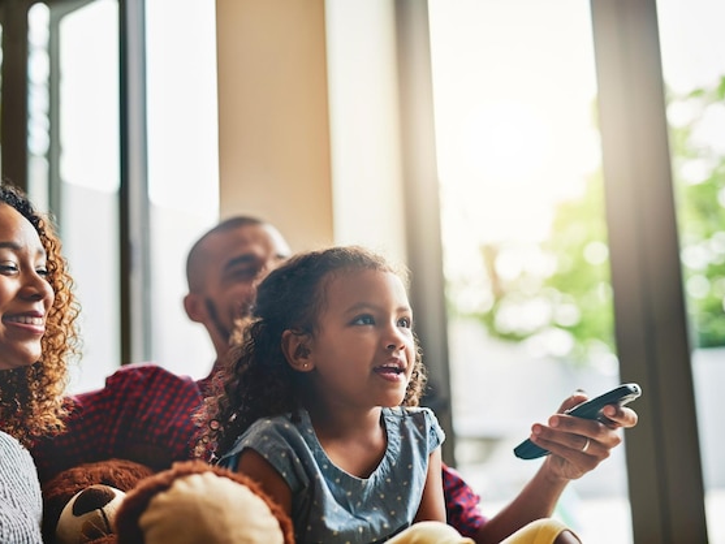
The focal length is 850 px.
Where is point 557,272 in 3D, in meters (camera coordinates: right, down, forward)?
(0.30, 0.00, 1.33)

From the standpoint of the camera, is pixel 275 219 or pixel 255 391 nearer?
pixel 255 391

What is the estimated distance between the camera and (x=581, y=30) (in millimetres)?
1149

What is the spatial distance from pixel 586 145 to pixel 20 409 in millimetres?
772

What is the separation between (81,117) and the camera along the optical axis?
1.24m

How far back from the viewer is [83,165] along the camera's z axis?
1.23m

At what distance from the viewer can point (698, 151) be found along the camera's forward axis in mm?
1055

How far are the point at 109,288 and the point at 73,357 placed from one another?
1.34 ft

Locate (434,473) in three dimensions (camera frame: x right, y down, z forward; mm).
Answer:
(63, 178, 753)

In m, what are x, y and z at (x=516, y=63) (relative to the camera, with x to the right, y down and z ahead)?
(0.21, -0.29, 1.17)

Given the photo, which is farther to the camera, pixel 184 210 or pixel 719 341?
pixel 184 210

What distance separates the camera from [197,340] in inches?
54.6

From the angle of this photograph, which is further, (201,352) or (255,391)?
(201,352)

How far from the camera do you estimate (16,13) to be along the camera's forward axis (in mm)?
1275

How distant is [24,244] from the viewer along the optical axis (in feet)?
2.41

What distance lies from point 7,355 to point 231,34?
0.56 metres

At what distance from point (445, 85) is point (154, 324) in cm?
59

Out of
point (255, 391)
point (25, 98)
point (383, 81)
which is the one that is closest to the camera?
point (255, 391)

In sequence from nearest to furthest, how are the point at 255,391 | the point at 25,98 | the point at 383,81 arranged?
the point at 255,391, the point at 383,81, the point at 25,98

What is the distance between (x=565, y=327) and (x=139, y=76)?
79cm

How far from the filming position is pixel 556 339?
1529 millimetres

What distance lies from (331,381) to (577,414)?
201mm

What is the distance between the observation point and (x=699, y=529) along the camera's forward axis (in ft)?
3.07
